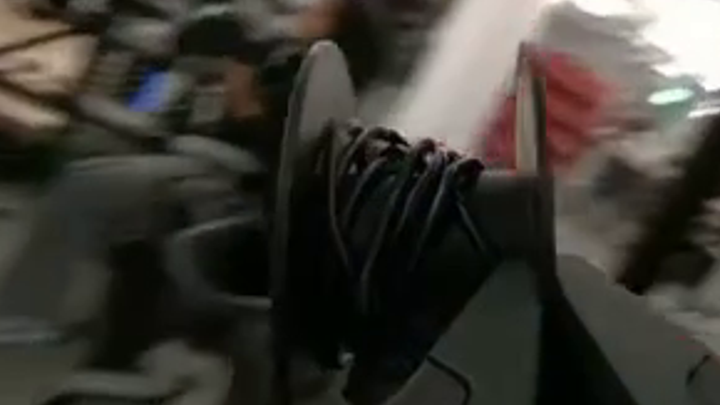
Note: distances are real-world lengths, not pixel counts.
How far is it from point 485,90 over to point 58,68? My estimate is 3.35 m.
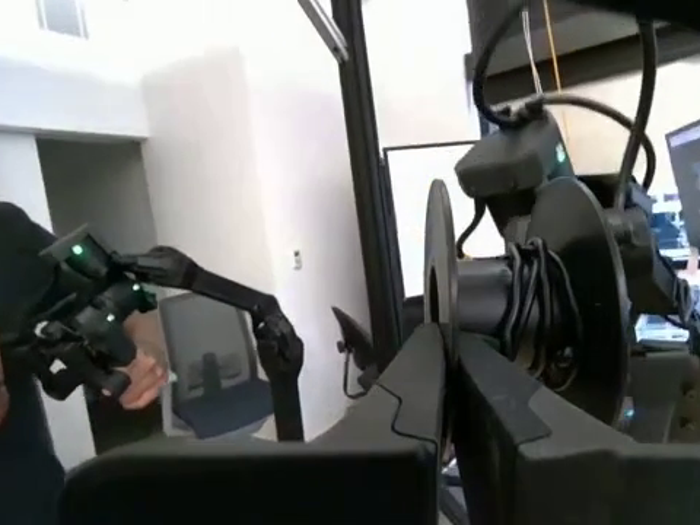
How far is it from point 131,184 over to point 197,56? My estimate is 1.04 m.
